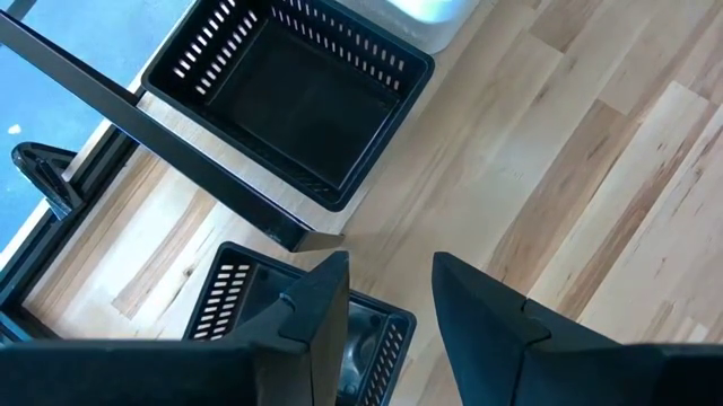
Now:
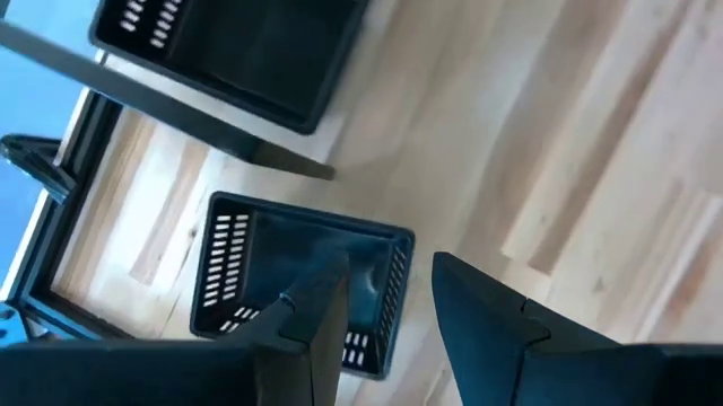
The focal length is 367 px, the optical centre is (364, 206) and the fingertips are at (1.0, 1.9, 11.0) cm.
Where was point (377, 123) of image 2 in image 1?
[394, 197]
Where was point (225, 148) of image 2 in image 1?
[269, 233]
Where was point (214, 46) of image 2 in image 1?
[252, 102]
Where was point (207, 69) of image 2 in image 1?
[237, 121]
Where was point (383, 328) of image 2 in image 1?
[369, 397]
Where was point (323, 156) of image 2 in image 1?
[340, 226]
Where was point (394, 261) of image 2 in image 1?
[389, 337]
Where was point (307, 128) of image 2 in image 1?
[339, 206]
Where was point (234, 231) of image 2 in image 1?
[233, 281]
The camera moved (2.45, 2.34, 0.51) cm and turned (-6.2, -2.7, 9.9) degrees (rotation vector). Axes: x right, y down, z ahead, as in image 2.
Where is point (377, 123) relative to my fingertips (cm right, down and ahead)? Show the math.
Match in image 1: (394, 197)
Lens distortion: small
With the camera's turn undone = (394, 197) rotated by (6.2, 2.7, -9.9) degrees = (406, 150)
Disparity in x = 406 − 377 = 29 px
Pixels from centre = 406 − 364 = 42 px
Depth = (focal length × move right − pixels from centre × move ahead) ÷ disparity = (367 × 2.45 − 42 × 0.51) ÷ 29 = (899.15 − 21.42) ÷ 29 = 877.73 ÷ 29 = 30.3 cm
Right of the camera = (x − centre x) × depth ÷ focal length = (377 − 364) × 30.3 ÷ 367 = 1.1 cm
Down from the camera = (y − centre y) × depth ÷ focal length = (123 − 206) × 30.3 ÷ 367 = -6.9 cm
From the fingertips = (right, down, depth) − fingertips = (1.1, -6.9, 30.3) − (1.0, 1.9, 11.0) = (0.1, -8.8, 19.3) cm
Would the fingertips close on that exact spot? no
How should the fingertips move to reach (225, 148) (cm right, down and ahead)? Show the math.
Match in image 1: (269, 233)
Lens distortion: small
With the camera's turn undone = (269, 233) rotated by (6.2, 2.7, -9.9) degrees = (290, 208)
Disparity in x = 290 − 225 = 65 px
Pixels from centre = 290 − 364 = -74 px
Depth = (focal length × move right − pixels from centre × move ahead) ÷ disparity = (367 × 2.45 − (-74) × 0.51) ÷ 65 = (899.15 − (-37.74)) ÷ 65 = 936.89 ÷ 65 = 14.4 cm
Right of the camera = (x − centre x) × depth ÷ focal length = (225 − 364) × 14.4 ÷ 367 = -5.5 cm
Down from the camera = (y − centre y) × depth ÷ focal length = (148 − 206) × 14.4 ÷ 367 = -2.3 cm
From the fingertips = (right, down, depth) − fingertips = (-5.5, -2.3, 14.4) − (1.0, 1.9, 11.0) = (-6.5, -4.2, 3.4) cm
Would the fingertips close on that exact spot? no
